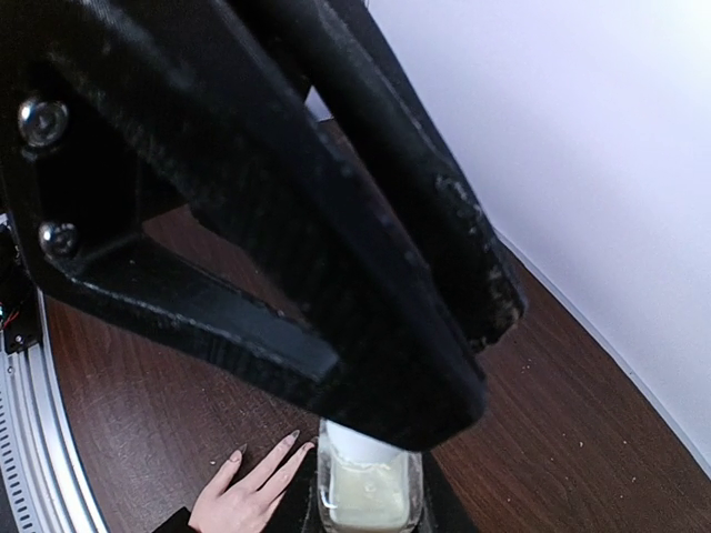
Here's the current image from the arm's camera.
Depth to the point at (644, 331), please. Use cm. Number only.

47.2

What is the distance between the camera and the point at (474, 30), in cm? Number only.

51.3

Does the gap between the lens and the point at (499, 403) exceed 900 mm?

No

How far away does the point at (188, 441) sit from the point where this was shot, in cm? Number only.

36.2

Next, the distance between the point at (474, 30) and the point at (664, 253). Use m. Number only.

0.449

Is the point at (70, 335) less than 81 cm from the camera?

Yes

